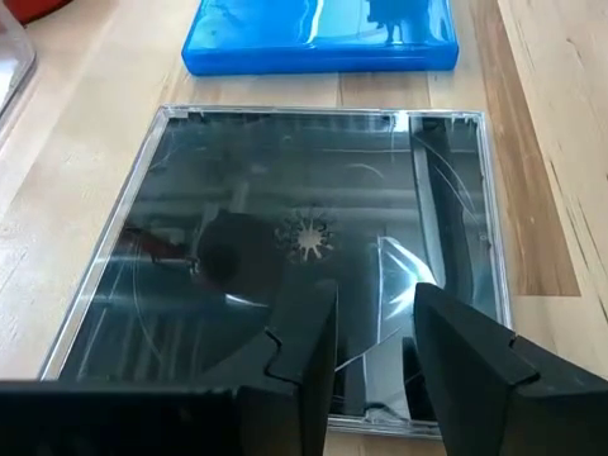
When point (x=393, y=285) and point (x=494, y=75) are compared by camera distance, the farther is point (x=494, y=75).
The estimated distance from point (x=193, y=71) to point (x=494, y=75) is 15.1 cm.
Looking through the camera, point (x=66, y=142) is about 20.1 cm away.
